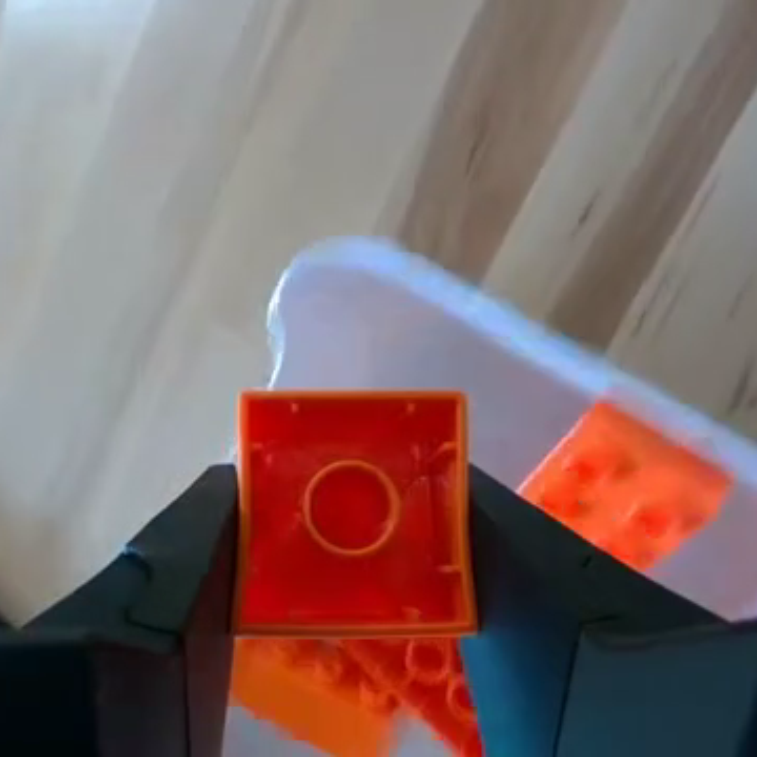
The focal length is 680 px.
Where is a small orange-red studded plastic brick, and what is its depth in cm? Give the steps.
Pixel: (352, 455)
Edge pixels: (354, 392), (354, 636)
Span in pixels = 636 - 392 = 244 px
Physical span ≈ 3.2 cm
Distance = focal length · physical span / span in pixels = 680 · 3.2 / 244 = 8.9 cm
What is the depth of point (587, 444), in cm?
14.9
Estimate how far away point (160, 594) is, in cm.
6.6
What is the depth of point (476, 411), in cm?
22.1
